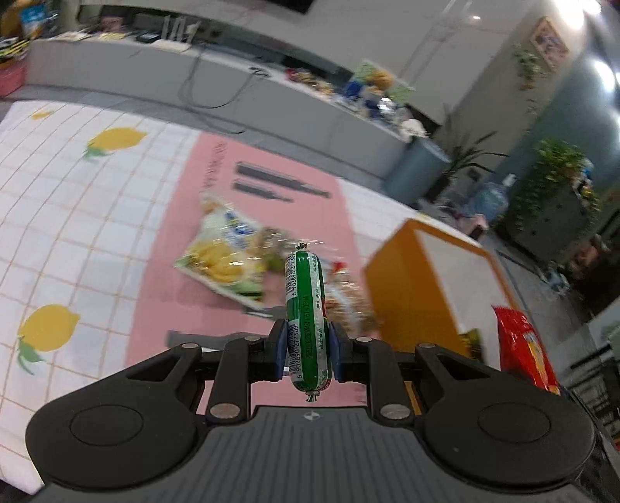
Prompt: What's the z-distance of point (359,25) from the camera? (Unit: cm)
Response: 118.0cm or so.

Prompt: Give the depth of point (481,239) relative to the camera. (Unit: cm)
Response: Its depth is about 203.8cm.

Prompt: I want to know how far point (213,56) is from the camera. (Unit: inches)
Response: I'd estimate 44.0in.

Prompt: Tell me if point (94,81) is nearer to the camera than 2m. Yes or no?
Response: yes

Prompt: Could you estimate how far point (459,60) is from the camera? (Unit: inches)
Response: Close to 52.3in.

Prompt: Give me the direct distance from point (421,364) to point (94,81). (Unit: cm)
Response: It's about 172.0cm.

